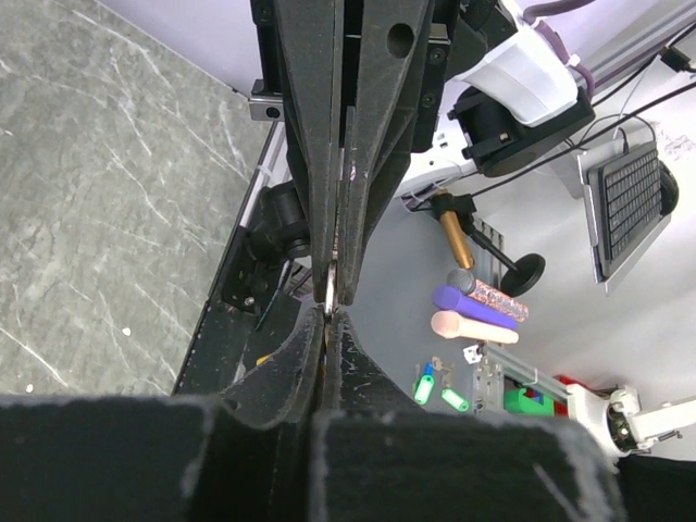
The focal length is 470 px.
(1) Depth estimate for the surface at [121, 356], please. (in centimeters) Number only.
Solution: 52.4
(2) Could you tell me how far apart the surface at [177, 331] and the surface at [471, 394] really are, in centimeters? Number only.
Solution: 52.8
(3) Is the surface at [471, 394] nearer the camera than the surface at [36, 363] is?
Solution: no
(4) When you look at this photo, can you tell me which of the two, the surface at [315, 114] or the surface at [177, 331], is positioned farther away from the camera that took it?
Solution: surface at [177, 331]
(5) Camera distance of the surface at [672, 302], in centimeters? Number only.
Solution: 150.3
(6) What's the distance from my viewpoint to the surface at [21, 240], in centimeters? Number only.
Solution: 50.4
